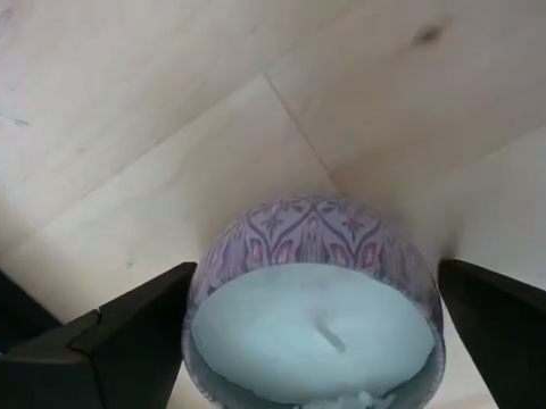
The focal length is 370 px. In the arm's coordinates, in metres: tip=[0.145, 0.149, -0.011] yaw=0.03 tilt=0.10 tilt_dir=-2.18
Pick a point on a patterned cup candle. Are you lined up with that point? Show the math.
Patterned cup candle: at (315, 307)
Spot straight below the gripper: (318, 272)
Offset right in the image ≈ -0.001 m
Offset up in the image ≈ 0.006 m (measured in the arm's xy plane; from this camera angle, the point appears below the landing spot)
Image right, in the arm's axes = (cos(yaw), sin(yaw)) = (cos(0.03), sin(0.03)) = (1.000, 0.030)
Image up, in the arm's axes = (-sin(yaw), cos(yaw)) = (-0.030, 1.000)
Move = offset right × image right + offset up × image up = -0.001 × (1.000, 0.030) + 0.006 × (-0.030, 1.000) = (-0.001, 0.006) m
New position = tip + move = (0.145, 0.149) + (-0.001, 0.006) = (0.144, 0.155) m
Distance to move = √((-0.001)² + 0.006²) = 0.006 m
Lined up (within 0.02 m)? 0.006 < 0.02, so yes
